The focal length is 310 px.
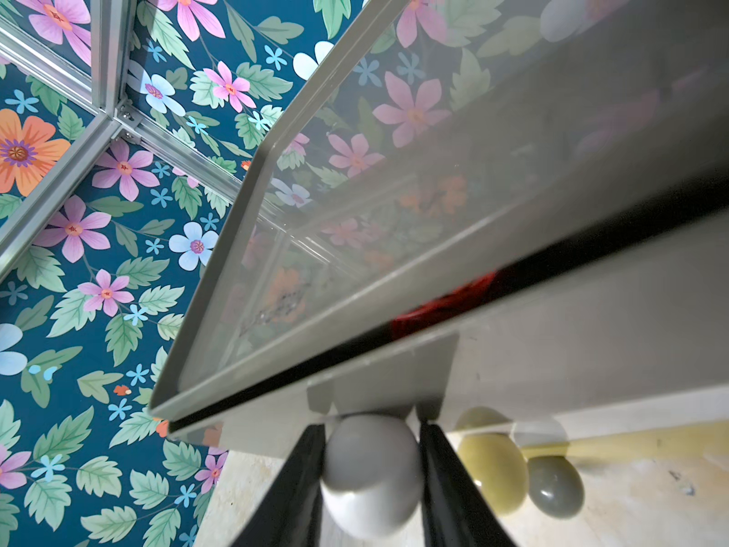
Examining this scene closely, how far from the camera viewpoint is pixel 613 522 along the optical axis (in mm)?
172

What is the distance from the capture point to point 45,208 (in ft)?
1.487

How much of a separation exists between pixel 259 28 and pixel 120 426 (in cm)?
60.3

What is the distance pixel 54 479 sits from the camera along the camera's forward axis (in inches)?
18.22

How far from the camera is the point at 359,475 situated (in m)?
0.077

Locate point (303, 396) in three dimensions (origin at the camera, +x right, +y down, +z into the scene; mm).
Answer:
(-16, 31, 84)

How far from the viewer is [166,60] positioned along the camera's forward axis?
41.5cm

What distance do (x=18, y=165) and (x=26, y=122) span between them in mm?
65

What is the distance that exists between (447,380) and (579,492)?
6.05 inches

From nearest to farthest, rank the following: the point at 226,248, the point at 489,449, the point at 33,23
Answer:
the point at 489,449 → the point at 226,248 → the point at 33,23

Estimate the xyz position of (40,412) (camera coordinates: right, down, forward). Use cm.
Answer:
(-48.1, 19.2, 45.9)

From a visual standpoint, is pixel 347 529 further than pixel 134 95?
No

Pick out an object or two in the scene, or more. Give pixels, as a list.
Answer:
- red cord (443, 303)

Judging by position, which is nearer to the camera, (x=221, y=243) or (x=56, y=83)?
(x=221, y=243)

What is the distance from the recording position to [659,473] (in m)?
0.168

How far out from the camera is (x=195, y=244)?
0.614 metres

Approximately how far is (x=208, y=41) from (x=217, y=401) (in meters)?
0.429

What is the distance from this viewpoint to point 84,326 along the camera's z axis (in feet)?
1.632
